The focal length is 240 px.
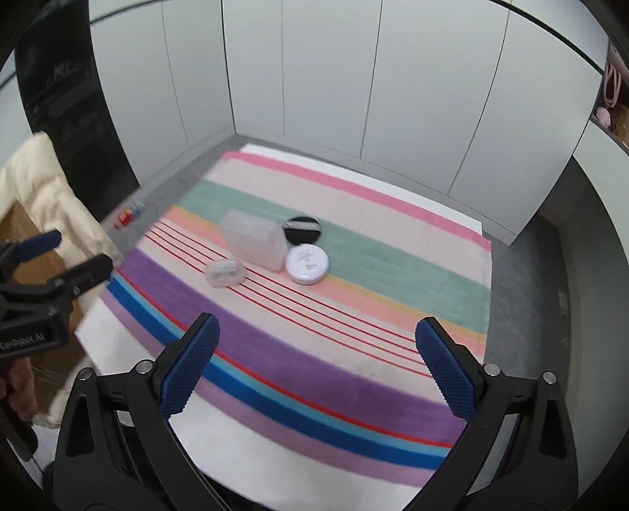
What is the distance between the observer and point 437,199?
1.069 m

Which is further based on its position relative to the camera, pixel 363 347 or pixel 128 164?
pixel 128 164

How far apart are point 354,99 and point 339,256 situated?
2.973ft

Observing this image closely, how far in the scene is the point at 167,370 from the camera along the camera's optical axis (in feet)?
0.209

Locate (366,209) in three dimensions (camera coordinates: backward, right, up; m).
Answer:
(-0.402, 0.087, 0.065)

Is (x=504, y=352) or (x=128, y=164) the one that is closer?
(x=504, y=352)

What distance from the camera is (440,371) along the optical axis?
79 millimetres

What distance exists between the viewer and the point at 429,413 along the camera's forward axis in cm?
21.3

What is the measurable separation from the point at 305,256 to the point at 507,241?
3.899 ft

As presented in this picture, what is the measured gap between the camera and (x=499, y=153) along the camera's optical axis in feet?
2.370

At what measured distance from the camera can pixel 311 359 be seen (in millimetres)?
258

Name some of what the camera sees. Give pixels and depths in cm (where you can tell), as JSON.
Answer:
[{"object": "round black disc", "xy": [302, 228], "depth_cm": 35.3}, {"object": "round white tin", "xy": [306, 263], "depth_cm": 31.6}, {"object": "see-through plastic box", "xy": [253, 245]}, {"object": "striped cloth", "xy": [353, 314], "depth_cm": 29.3}, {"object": "small clear case", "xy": [225, 273]}]

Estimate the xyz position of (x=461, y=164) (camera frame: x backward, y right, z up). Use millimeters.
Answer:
(-867, 635, 363)

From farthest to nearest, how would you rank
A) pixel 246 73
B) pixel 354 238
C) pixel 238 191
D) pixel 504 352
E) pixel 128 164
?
1. pixel 246 73
2. pixel 128 164
3. pixel 504 352
4. pixel 238 191
5. pixel 354 238

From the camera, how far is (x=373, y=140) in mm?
1040

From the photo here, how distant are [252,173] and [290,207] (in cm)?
12.9

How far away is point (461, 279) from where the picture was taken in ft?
1.064

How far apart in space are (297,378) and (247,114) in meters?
1.497
